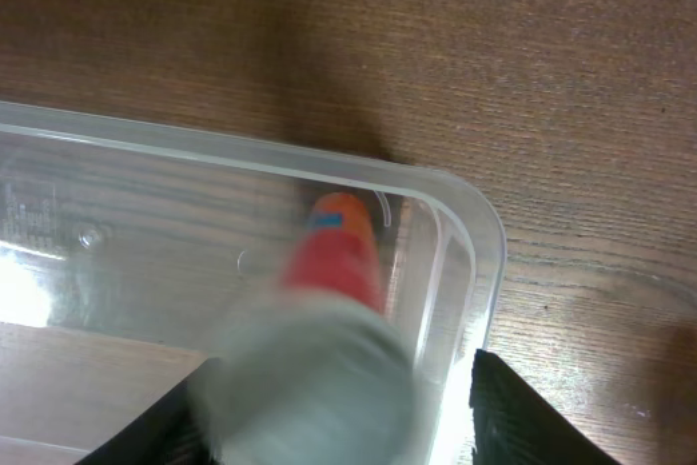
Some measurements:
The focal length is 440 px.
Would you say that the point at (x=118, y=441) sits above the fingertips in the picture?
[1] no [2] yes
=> 1
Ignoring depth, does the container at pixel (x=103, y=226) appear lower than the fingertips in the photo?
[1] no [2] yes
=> 1
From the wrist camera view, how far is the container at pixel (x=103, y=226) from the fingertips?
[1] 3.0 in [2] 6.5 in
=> 2
